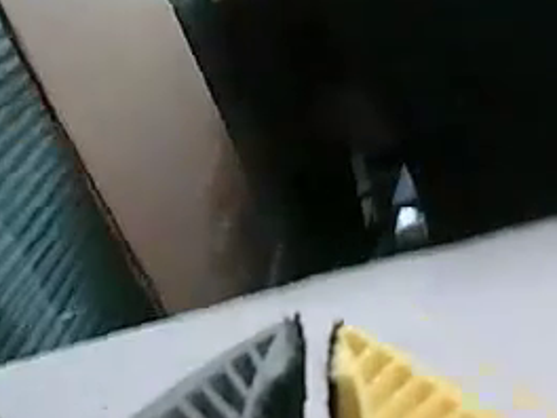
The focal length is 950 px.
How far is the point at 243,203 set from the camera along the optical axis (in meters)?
1.581

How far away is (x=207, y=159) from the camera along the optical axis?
1489 millimetres

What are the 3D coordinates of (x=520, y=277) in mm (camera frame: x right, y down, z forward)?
(134, 38, 520)

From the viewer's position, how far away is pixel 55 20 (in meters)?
1.212

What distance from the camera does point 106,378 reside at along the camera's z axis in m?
0.606

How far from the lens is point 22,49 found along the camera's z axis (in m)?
1.169

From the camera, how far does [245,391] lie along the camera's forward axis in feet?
0.368

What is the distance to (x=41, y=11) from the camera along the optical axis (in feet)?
3.878

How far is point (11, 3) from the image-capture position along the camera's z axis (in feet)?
3.718

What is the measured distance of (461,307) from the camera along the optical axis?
1.702ft
